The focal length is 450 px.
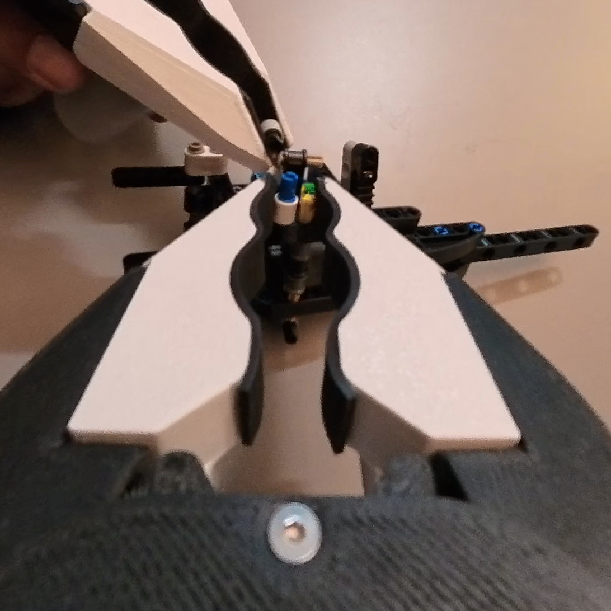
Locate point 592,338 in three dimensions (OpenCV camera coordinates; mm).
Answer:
(132, 11, 218)

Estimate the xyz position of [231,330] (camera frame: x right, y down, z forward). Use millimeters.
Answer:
(-13, 3, 82)

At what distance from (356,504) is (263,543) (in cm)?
1.1

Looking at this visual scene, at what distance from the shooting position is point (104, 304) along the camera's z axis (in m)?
0.085

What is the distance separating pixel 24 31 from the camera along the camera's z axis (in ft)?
0.384

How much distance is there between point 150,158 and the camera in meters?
0.201

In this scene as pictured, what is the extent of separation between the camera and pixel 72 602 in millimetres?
51

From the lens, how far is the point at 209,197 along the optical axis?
158 millimetres

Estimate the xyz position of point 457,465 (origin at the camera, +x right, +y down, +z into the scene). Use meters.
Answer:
(0.020, 0.020, 0.066)

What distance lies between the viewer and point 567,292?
8.65 inches

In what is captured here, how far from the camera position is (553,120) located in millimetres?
232

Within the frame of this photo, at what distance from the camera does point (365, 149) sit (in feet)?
0.520

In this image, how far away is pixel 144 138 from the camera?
0.202 m
